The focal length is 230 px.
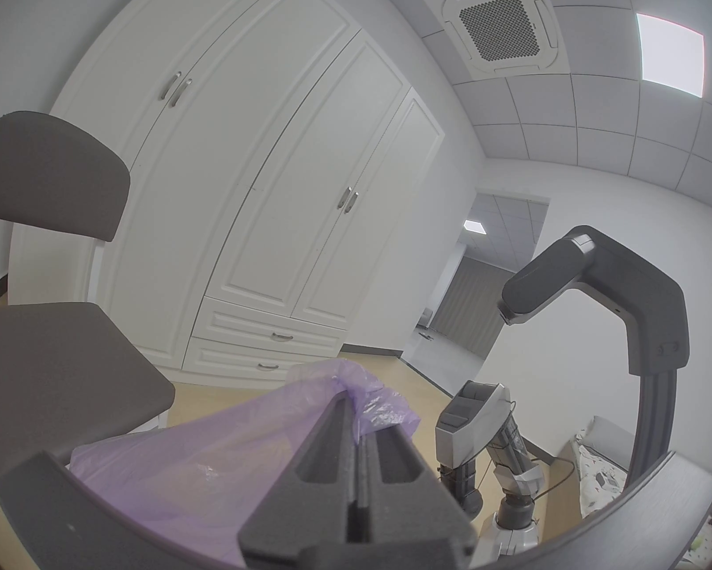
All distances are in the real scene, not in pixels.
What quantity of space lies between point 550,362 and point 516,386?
1.258ft

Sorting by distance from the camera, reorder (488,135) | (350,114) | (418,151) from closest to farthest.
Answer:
(350,114) → (418,151) → (488,135)

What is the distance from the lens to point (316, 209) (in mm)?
930

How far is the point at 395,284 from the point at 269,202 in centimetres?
168.1

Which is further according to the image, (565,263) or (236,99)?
(236,99)

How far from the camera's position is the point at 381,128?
952mm

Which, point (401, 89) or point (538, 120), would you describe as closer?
point (401, 89)

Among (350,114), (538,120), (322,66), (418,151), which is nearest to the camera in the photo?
(322,66)

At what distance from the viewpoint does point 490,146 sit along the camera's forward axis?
235.7 centimetres

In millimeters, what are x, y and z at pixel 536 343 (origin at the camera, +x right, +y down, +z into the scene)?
(1702, 566, 1784)

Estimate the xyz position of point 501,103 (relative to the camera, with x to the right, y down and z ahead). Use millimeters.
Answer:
(1470, -1810, 1655)

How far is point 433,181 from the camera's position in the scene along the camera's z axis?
6.850 feet

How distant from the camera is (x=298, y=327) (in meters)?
1.09

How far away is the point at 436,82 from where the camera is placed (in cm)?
164.6

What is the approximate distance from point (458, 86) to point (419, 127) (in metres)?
1.51

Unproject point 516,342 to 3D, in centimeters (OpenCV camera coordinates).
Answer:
(156.9, 57.1, 192.7)

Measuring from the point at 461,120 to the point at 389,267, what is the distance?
186.5 centimetres

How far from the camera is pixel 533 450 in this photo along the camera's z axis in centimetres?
146.4

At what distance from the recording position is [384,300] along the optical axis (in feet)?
7.50

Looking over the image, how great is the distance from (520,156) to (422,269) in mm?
1947

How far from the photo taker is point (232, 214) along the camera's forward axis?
2.421 ft

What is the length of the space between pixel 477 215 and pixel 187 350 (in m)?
5.07

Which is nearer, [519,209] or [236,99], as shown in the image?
[236,99]
